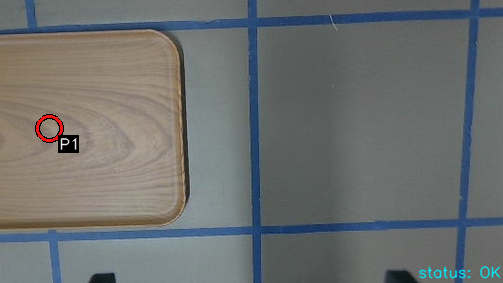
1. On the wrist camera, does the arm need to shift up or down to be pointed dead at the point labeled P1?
up
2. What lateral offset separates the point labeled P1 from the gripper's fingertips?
left by 19.9cm
